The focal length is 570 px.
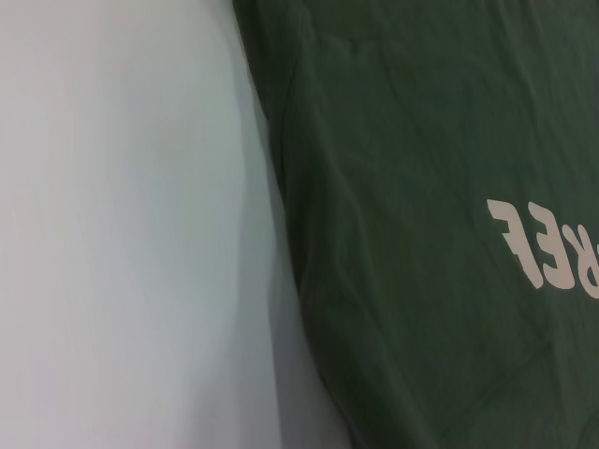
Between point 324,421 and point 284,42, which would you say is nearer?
point 324,421

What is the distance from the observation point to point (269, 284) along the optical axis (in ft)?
0.712

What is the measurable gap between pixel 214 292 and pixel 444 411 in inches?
4.43

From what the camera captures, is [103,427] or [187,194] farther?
[187,194]

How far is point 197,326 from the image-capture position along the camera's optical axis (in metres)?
0.193

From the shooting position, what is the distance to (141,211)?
0.643 feet

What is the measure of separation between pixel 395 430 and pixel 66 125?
15.6 centimetres

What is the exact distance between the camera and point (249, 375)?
0.651 ft

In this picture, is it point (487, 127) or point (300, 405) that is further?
point (487, 127)

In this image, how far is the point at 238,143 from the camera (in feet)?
0.763

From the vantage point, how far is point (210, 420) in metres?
0.184

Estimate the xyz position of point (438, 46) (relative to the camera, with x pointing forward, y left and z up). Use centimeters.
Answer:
(35.1, -8.9, 11.1)

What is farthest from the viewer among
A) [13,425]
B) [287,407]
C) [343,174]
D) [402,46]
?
[402,46]

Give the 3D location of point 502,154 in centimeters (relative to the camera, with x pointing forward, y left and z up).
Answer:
(35.4, -12.9, 4.5)

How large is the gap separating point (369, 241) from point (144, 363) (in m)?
0.111

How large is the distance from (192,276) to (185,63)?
0.090m

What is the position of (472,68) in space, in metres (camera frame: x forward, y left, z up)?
(0.367, -0.114, 0.102)

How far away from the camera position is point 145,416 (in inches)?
6.82

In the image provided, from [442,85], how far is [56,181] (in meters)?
0.235

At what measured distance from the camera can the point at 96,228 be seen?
0.184m

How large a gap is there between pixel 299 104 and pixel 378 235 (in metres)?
0.068

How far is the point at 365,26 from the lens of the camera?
1.013ft

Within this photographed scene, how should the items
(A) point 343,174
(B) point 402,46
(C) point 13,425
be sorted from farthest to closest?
(B) point 402,46
(A) point 343,174
(C) point 13,425
